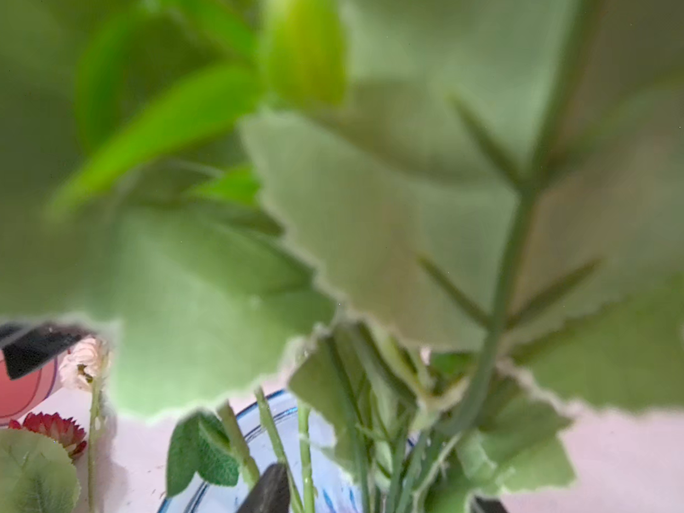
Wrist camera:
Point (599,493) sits 28 centimetres from the camera.
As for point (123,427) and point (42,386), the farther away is point (42,386).
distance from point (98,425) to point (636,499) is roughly 59 centimetres
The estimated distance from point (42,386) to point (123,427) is 24 centimetres.
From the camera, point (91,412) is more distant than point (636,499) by 23 centimetres.
